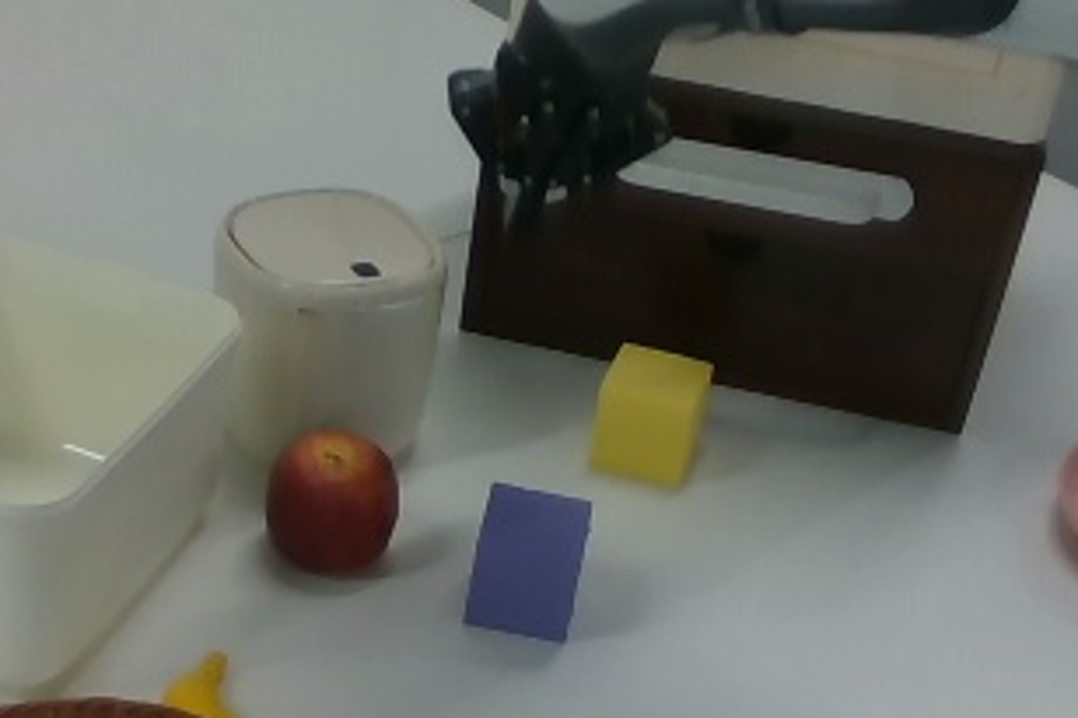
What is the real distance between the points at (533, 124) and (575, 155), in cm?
3.4
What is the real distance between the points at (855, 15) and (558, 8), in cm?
15.6
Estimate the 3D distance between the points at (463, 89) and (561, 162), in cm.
7.4
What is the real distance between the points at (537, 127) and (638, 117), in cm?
5.8
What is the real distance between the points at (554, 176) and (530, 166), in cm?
1.6
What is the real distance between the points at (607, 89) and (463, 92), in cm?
8.1
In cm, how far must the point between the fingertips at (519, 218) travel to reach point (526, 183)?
4.1
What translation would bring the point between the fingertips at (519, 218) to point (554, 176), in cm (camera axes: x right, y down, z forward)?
1.6, -1.9, -4.1
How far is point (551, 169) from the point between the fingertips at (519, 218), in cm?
5.0
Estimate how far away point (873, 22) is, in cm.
80.7
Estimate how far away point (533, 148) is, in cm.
115.9
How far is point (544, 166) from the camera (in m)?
1.195
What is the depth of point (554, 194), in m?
1.200
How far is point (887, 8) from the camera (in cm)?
79.9
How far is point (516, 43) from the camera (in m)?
1.120
